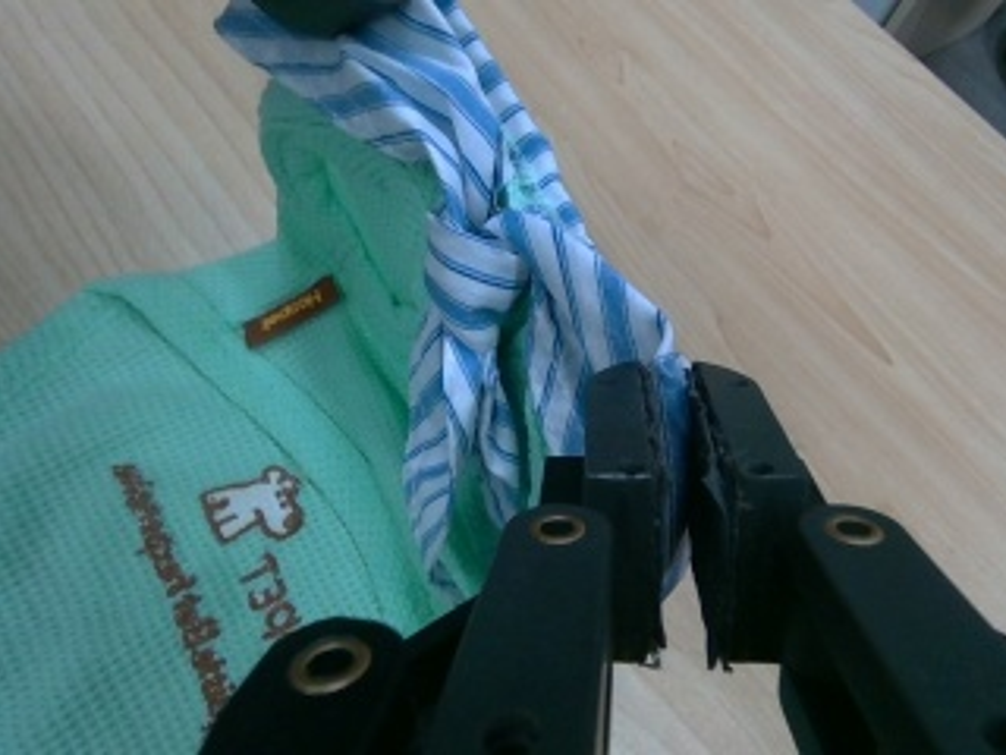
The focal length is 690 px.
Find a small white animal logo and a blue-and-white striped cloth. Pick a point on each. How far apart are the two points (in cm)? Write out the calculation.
Small white animal logo: pixel (249, 504), depth ~ 18.5 cm
Blue-and-white striped cloth: pixel (403, 80), depth ~ 10.6 cm
Difference in the image plane ~ 10.4 cm
Depth difference = 18.5 - 10.6 = 7.9 cm
Distance = sqrt(difference in the image plane**2 + depth difference**2) = sqrt(10.4**2 + 7.9**2) = 13.1 cm
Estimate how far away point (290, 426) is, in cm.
19.5
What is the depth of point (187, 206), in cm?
22.4
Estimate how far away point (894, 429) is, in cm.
25.9
